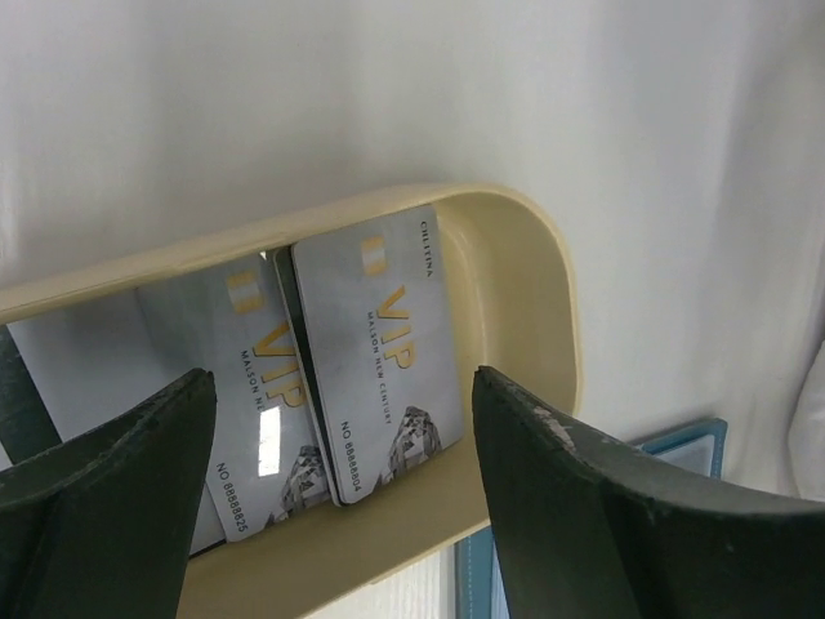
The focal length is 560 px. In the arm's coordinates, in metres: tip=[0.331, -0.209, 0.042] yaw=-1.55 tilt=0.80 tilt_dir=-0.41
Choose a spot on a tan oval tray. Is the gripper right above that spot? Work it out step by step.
Tan oval tray: pixel (548, 297)
Where the gripper would land: (322, 367)
Error right in the image ~ 0.069 m
Error up in the image ~ 0.019 m
Image right, in the arm's axes = (cos(yaw), sin(yaw)) = (cos(-1.55), sin(-1.55)) = (0.021, -1.000)
Image up, in the arm's axes = (-sin(yaw), cos(yaw)) = (1.000, 0.021)
Move = error right * image right + error up * image up = 0.069 * (0.021, -1.000) + 0.019 * (1.000, 0.021) = (0.020, -0.069) m
Target = tip + move = (0.331, -0.209) + (0.020, -0.069) = (0.351, -0.278) m
Distance to move = sqrt(0.020**2 + (-0.069)**2) = 0.072 m
Lined up (within 0.02 m)? 0.072 >= 0.02, so no
